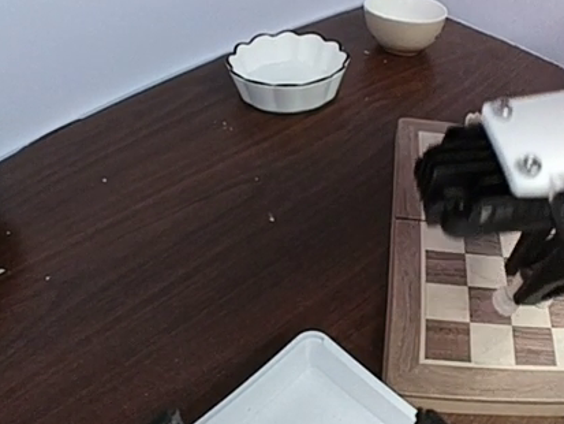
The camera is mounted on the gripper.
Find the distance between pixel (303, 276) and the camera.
348 mm

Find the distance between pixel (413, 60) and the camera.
584 mm

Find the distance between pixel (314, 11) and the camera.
714 mm

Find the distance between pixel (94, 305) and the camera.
334 mm

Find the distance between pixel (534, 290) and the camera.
204 mm

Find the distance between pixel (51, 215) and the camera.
406 mm

